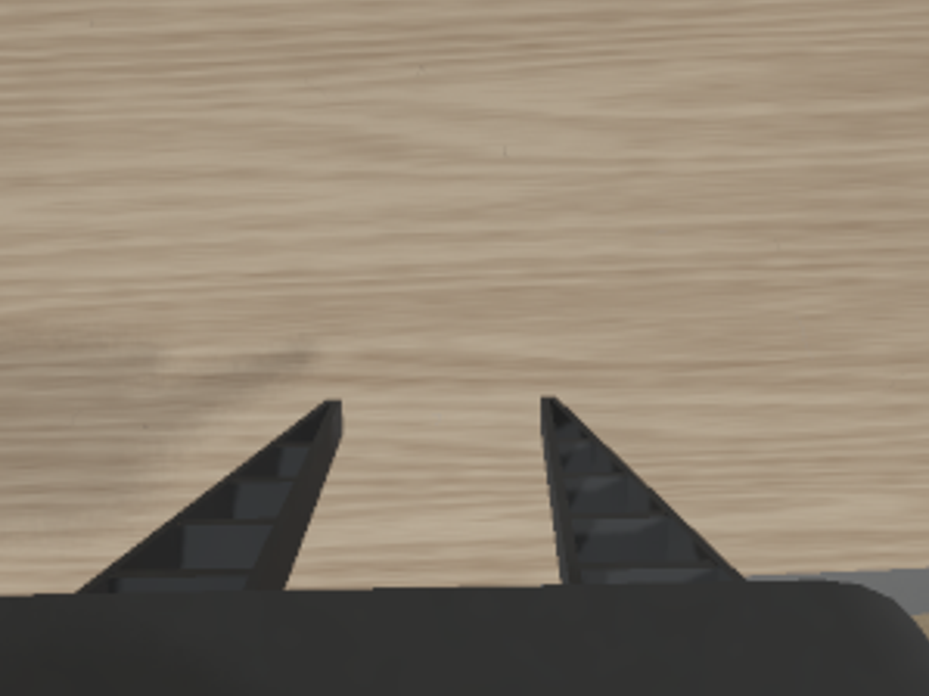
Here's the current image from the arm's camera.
Image-frame vertical shift to point the jaws at the point at (638, 7): up
in-plane offset from the tool axis to the point at (902, 265) (meters; use signs: + is right and down): (0.130, -0.007)
left or right from the jaws to the point at (638, 7): right
